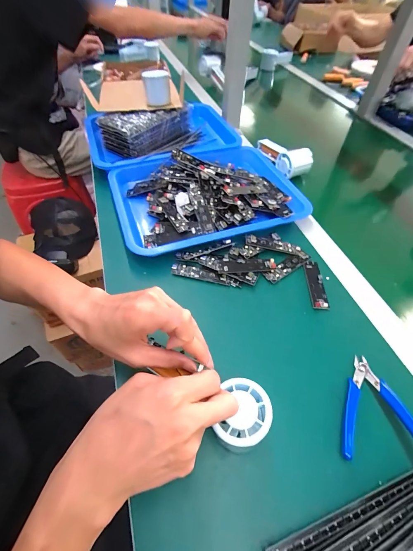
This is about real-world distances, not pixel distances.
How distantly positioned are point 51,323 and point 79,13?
0.92 metres

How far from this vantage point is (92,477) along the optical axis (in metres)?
0.19

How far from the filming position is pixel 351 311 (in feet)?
1.25

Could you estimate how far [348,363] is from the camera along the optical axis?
13.57 inches

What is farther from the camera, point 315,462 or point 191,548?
point 315,462

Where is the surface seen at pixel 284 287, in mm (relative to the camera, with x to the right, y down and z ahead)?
(118, 18, 411)

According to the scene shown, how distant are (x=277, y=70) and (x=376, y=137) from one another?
1.873 feet

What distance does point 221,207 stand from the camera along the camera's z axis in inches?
18.47

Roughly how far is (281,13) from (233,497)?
2.95m

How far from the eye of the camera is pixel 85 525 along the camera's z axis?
0.19m

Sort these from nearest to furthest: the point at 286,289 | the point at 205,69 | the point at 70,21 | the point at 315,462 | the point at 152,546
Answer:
the point at 152,546 < the point at 315,462 < the point at 286,289 < the point at 70,21 < the point at 205,69

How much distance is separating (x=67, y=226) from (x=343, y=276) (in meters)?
0.75

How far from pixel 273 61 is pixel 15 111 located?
1.03 m

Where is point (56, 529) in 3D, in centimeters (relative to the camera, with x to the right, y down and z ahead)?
(-10.0, 17.0, 18.2)

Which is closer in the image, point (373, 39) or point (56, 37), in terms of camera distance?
point (56, 37)

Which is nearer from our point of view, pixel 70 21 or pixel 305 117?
pixel 70 21

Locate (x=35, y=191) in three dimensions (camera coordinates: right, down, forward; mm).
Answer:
(-693, -338, 1100)

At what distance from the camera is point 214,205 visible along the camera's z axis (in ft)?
1.54

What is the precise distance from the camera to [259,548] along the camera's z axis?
9.40 inches

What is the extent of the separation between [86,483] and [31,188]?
120.7cm

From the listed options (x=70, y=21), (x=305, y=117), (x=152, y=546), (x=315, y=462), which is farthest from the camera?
(x=305, y=117)

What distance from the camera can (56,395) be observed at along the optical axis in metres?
0.42

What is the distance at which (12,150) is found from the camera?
103.7 cm
